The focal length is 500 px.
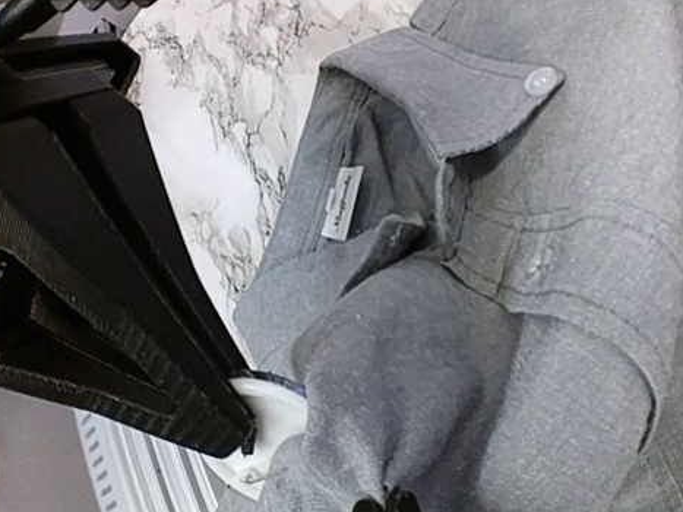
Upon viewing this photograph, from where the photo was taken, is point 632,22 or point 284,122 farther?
point 284,122

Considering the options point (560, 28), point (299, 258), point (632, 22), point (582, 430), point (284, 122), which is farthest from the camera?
point (284, 122)

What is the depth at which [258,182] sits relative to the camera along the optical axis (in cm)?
26.2

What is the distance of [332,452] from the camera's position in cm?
9.2

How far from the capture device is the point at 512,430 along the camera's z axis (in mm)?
95

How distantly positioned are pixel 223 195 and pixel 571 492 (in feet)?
0.771

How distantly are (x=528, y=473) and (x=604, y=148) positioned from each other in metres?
0.081

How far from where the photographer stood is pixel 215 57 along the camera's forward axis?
0.314 m

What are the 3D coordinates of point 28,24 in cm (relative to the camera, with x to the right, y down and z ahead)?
(-6.2, -4.6, 8.0)

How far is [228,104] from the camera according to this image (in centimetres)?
29.2

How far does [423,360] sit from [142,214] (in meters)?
0.068

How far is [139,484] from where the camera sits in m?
0.272

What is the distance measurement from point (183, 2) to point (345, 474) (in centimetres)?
39.2

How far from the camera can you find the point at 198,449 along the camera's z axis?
10.5cm

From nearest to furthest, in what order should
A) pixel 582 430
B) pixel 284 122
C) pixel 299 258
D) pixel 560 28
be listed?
pixel 582 430, pixel 560 28, pixel 299 258, pixel 284 122

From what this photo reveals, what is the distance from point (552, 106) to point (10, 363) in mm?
162

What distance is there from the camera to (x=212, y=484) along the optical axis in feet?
0.780

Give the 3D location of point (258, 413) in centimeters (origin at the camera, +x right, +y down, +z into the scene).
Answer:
(-1.8, 3.3, 10.3)

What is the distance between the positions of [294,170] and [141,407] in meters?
0.150

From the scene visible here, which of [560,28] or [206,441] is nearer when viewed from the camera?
[206,441]

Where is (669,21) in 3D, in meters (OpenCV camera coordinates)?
(0.097, -0.071, 0.117)

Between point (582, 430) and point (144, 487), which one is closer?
point (582, 430)

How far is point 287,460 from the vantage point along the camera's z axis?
0.101 metres
